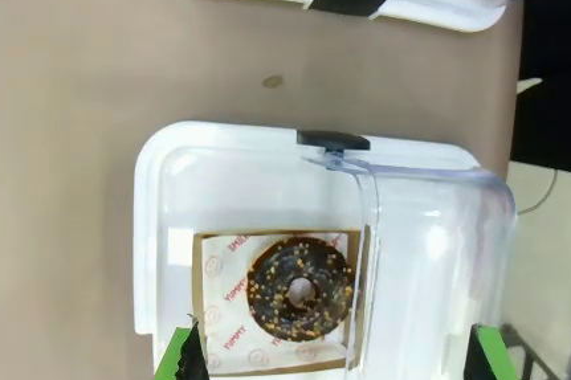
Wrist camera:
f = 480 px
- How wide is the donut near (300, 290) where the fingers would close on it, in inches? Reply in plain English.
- To grasp the donut near (300, 290), the gripper must open about 4 inches.
